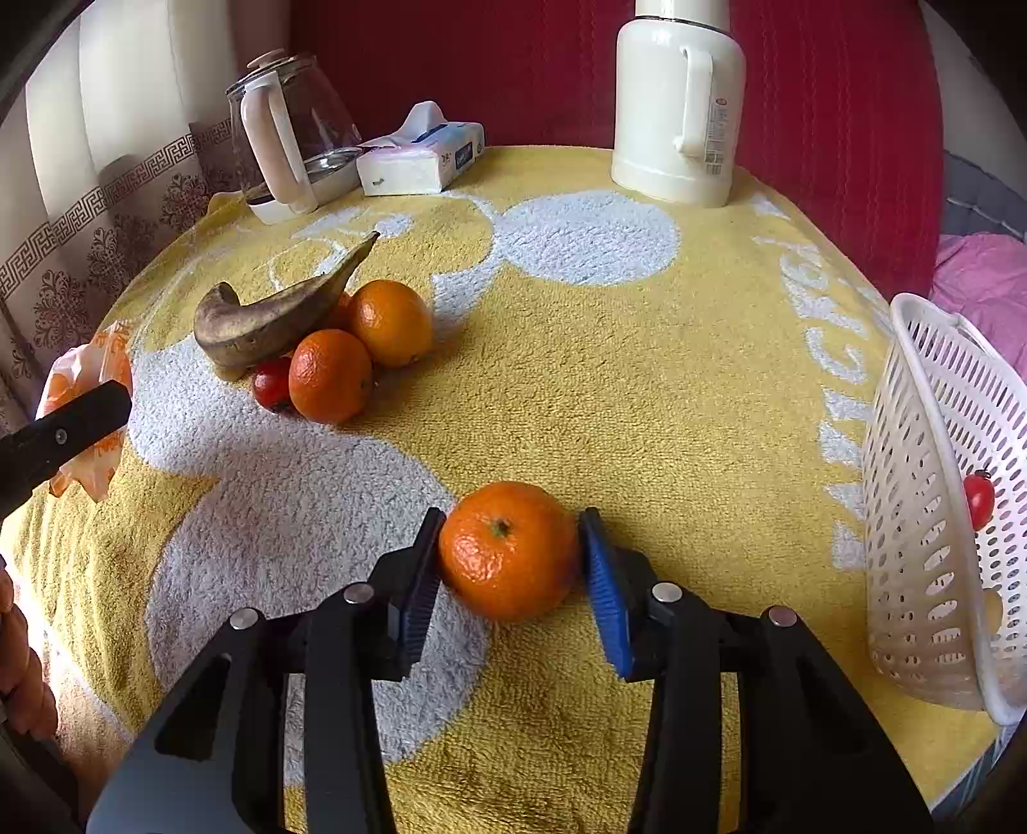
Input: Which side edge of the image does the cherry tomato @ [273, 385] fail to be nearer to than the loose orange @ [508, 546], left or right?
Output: Right.
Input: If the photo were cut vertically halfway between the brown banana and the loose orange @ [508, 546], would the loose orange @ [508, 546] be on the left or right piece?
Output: Right.
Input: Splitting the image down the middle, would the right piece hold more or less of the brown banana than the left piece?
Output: Less.
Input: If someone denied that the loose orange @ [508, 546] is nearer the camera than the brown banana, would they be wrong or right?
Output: Wrong.
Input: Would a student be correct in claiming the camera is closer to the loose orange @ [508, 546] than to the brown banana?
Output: Yes.
